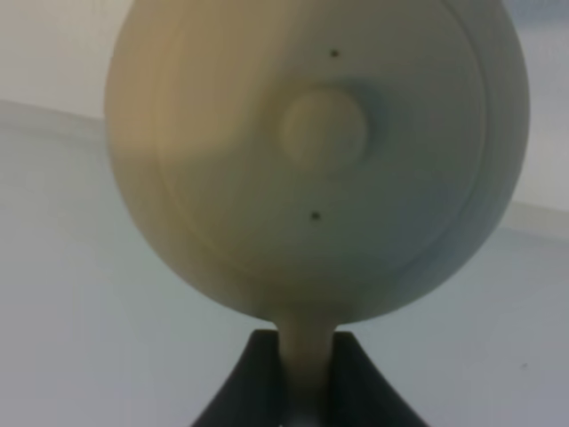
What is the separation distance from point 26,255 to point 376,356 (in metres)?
0.315

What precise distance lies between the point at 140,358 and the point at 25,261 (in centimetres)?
13.9

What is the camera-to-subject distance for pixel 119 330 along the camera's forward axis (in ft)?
1.496

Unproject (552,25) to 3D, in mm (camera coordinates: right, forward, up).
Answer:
(113, 229, 78)

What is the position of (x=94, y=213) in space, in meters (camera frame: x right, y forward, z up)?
(-0.168, 0.485, -0.003)

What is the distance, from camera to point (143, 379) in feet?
1.458

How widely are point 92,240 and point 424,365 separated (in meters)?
0.296

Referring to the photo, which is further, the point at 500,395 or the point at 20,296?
the point at 20,296

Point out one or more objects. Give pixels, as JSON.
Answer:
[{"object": "round pale beige ceramic teapot", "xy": [316, 159]}]

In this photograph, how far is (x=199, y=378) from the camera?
0.437m

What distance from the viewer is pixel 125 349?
45.2 centimetres

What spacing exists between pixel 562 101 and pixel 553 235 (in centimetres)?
14.7

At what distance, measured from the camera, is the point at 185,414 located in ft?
1.423

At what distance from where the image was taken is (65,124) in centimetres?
49.8

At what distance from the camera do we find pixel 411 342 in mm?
406

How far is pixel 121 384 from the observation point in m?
0.446
